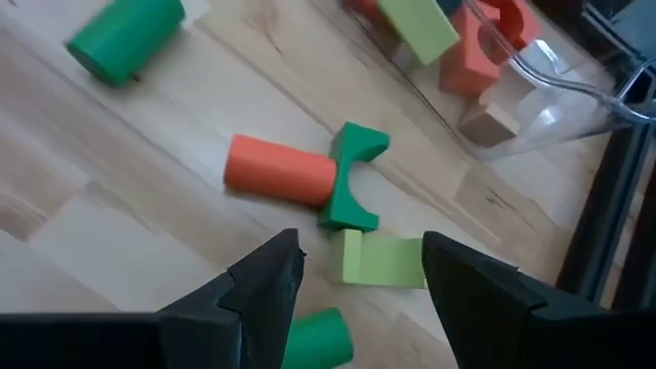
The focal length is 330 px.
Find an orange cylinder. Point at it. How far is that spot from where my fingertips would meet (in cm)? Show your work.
Where the fingertips would meet: at (365, 242), depth ≈ 10.9 cm
Orange cylinder: at (274, 170), depth ≈ 18.1 cm
Forward = object depth - fingertip depth = 18.1 - 10.9 = 7.2 cm
Right of the fingertips ≈ -4.3 cm
Down from the fingertips ≈ -2.7 cm
Total distance = √(forward² + right² + down²) = √(7.2² + (-4.3)² + (-2.7)²) = 8.8 cm
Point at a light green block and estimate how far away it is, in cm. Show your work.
Pixel: (374, 260)
Edge pixels: (377, 284), (380, 236)
Size in pixels = √((380 - 377)² + (284 - 236)²) = 48 px
True size ≈ 2.7 cm
Distance from the camera = focal length · true size / size in pixels = 330 · 2.7 / 48 = 18.6 cm
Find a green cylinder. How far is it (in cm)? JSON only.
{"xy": [126, 34], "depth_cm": 17.6}
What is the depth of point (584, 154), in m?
0.292
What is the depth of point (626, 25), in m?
0.311
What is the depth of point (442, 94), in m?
0.260
